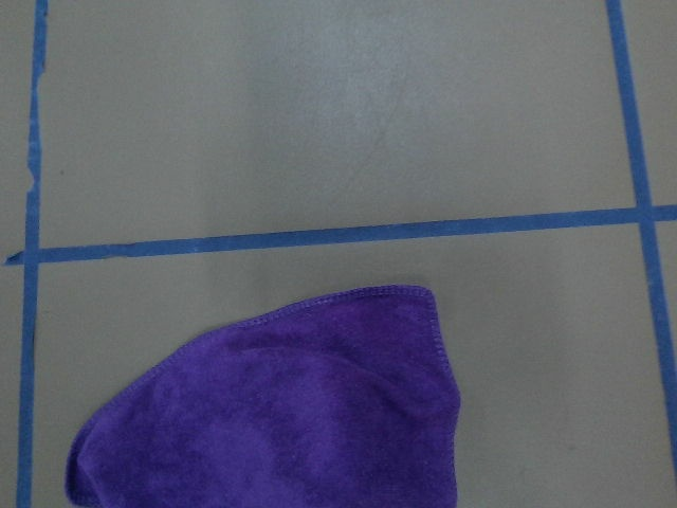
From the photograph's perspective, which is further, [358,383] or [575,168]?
[575,168]

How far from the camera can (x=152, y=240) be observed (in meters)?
0.324

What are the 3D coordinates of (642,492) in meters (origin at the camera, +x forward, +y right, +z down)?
(0.287, 0.179, 0.142)

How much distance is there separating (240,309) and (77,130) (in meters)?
0.170

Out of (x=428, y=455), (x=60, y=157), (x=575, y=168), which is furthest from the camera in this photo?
(x=60, y=157)

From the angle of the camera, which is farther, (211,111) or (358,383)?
(211,111)

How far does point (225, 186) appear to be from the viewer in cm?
32.6

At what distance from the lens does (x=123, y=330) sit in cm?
31.7

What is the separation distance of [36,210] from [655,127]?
41.3cm

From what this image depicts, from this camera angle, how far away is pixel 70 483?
0.980 ft

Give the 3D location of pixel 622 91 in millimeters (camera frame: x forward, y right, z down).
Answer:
(319, 185, -105)

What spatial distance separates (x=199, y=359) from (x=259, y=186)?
4.60 inches

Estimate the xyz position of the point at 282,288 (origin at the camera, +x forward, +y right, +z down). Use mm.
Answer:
(315, -37, 23)

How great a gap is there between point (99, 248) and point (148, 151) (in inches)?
2.84

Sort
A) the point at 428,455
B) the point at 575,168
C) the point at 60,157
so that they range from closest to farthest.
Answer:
the point at 428,455 → the point at 575,168 → the point at 60,157

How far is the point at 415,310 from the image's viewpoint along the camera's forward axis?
0.997 feet

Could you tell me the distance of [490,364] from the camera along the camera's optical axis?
0.301 m

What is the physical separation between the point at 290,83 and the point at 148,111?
99 millimetres

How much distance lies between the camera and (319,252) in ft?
1.039

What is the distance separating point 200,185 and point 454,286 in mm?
179

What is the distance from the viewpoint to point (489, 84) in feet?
1.066

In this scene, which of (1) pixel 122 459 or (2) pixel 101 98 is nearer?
(1) pixel 122 459

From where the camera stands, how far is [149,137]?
333mm
